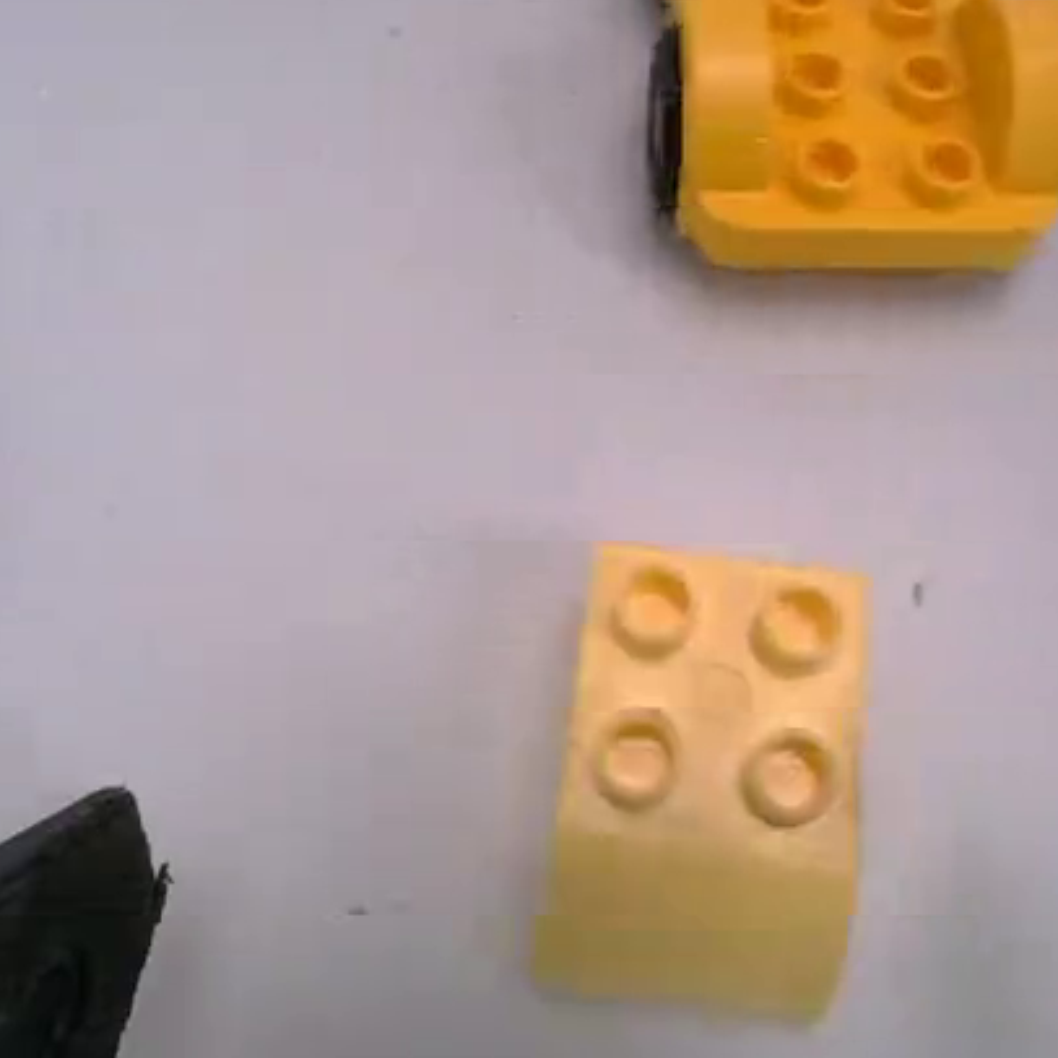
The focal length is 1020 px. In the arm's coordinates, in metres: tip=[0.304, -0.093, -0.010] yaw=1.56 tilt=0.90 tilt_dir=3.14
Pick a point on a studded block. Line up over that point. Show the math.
Studded block: pixel (710, 778)
Where the gripper would land: (646, 848)
Offset right in the image ≈ 0.007 m
Offset up in the image ≈ 0.007 m
Image right, in the arm's axes = (cos(yaw), sin(yaw)) = (cos(1.56), sin(1.56)) = (0.011, 1.000)
Image up, in the arm's axes = (-sin(yaw), cos(yaw)) = (-1.000, 0.011)
Move = offset right × image right + offset up × image up = 0.007 × (0.011, 1.000) + 0.007 × (-1.000, 0.011) = (-0.007, 0.007) m
Goal = tip + move = (0.304, -0.093) + (-0.007, 0.007) = (0.297, -0.086) m
Distance to move = √((-0.007)² + 0.007²) = 0.010 m
Lined up before the move (within 0.02 m)? 0.010 < 0.02, so yes
